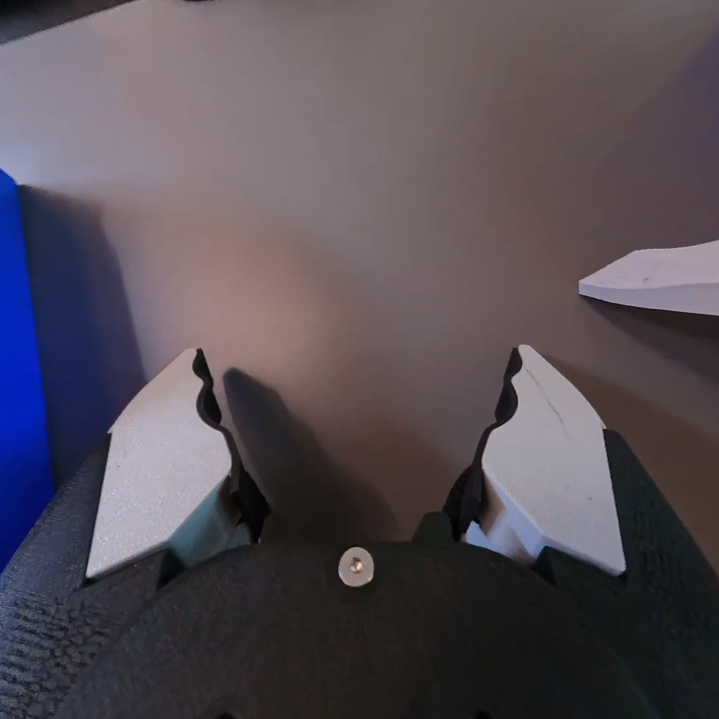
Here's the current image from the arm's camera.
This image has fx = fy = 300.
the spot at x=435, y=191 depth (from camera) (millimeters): 158
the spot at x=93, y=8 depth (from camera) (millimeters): 215
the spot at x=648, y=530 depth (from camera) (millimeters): 58
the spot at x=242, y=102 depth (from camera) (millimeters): 183
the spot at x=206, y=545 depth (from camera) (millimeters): 63
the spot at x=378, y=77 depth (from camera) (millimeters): 179
